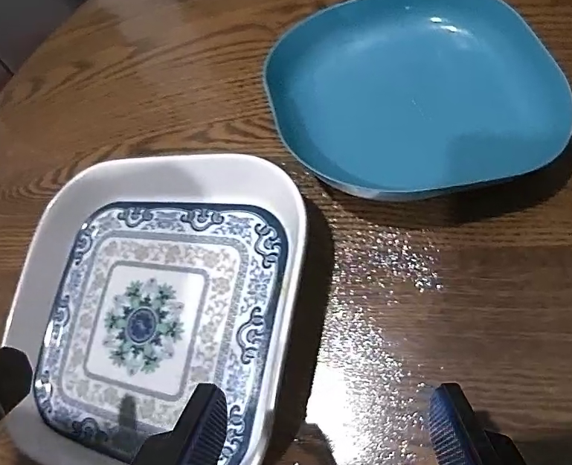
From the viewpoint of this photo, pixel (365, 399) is 0.154 meters away.
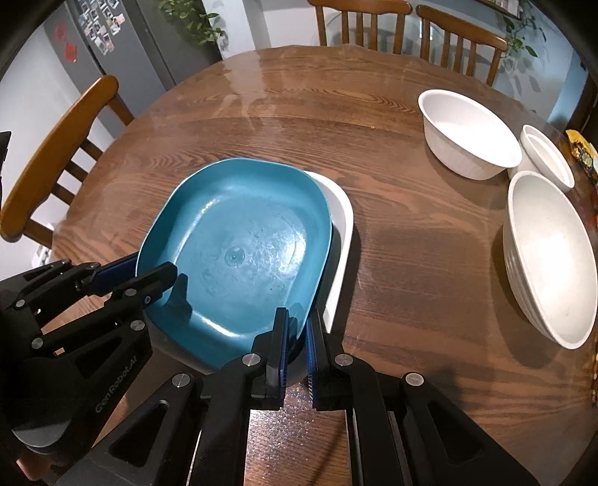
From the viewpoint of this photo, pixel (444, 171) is 0.176 meters away.
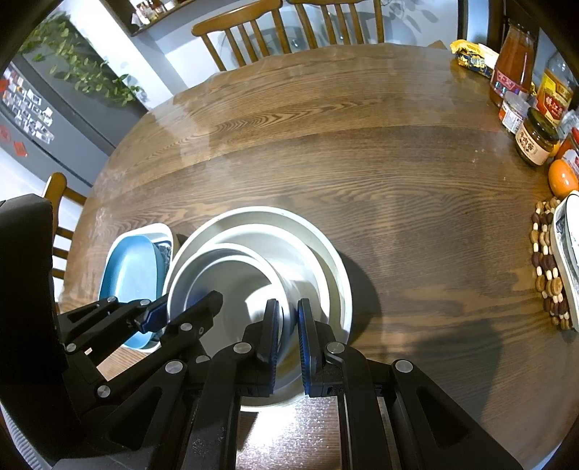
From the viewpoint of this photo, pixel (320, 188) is 0.215 meters away.
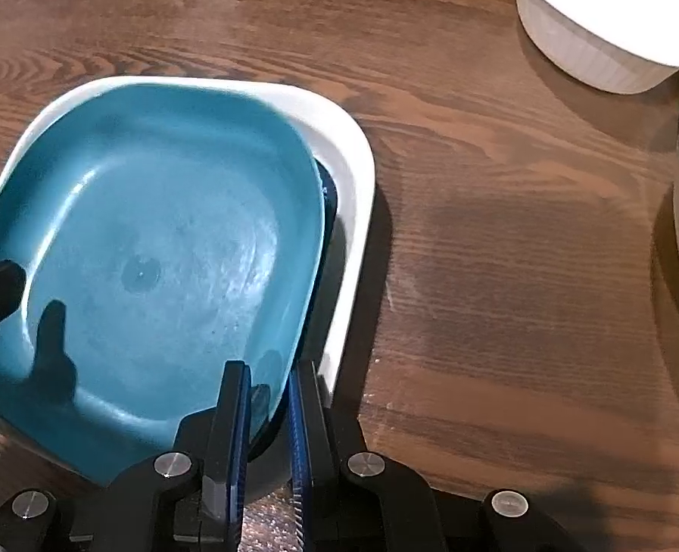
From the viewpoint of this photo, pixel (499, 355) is 0.152 meters away.
